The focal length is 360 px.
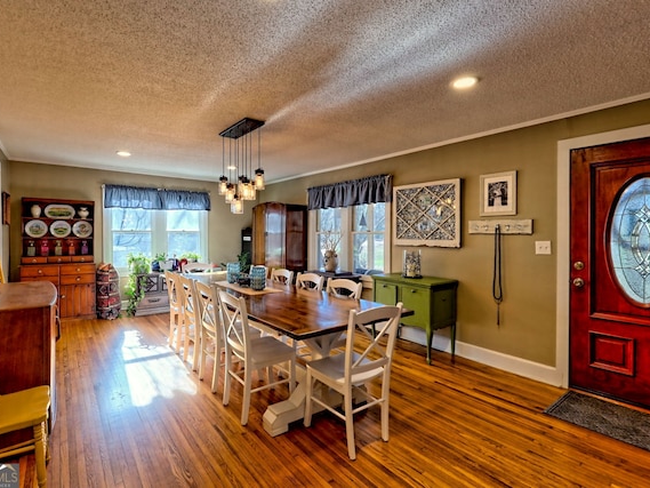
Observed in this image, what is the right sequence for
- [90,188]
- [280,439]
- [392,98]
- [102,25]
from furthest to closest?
[90,188] → [392,98] → [280,439] → [102,25]

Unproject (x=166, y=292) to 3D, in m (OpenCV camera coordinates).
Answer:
(-2.70, 0.81, 5.94)

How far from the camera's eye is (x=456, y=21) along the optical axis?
1797 millimetres

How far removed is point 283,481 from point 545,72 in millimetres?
2973

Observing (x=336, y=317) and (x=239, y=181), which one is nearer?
(x=336, y=317)

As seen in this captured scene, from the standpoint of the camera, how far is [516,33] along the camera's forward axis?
191 centimetres

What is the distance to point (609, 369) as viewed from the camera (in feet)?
9.91

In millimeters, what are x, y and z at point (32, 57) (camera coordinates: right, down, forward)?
(-1779, -1132, 2096)

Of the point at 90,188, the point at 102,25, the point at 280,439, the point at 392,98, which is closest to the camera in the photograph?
the point at 102,25

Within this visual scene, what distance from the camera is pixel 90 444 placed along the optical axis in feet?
7.30

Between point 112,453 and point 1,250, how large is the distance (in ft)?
12.9

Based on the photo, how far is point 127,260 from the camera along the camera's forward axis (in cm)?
606

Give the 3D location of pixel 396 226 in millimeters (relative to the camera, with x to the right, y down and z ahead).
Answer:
(934, -224, 4687)

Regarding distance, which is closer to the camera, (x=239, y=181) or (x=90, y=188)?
(x=239, y=181)

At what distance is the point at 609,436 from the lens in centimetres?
248

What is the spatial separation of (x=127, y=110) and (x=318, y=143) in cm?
198

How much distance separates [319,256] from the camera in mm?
6051

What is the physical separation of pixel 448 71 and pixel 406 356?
2.89 metres

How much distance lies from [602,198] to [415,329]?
7.67ft

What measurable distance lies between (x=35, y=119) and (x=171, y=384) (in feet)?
9.15

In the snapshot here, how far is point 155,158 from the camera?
4951mm

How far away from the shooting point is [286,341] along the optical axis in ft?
13.6

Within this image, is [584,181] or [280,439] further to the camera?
[584,181]
